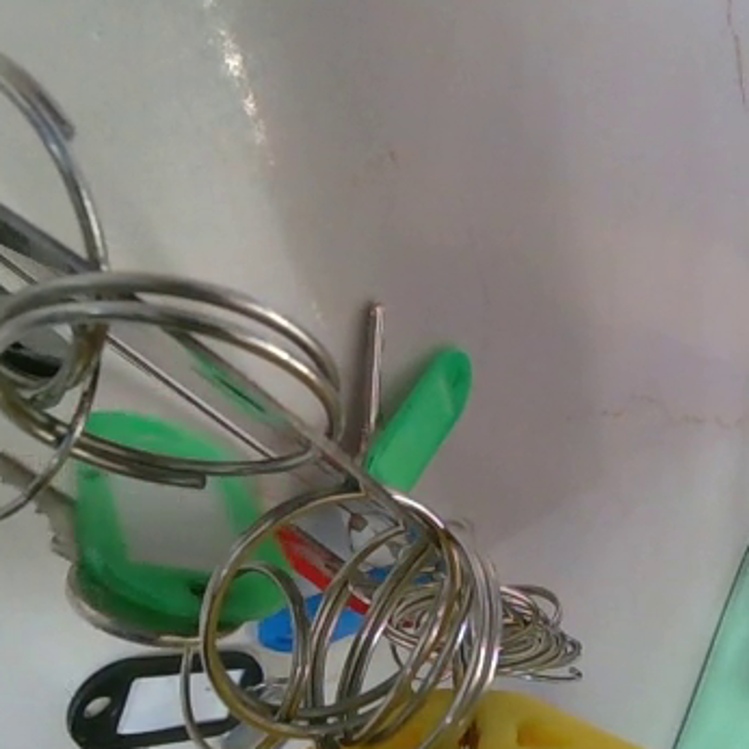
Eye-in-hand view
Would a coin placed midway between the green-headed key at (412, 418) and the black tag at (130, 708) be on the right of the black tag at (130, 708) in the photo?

Yes.

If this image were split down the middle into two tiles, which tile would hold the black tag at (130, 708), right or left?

Left.

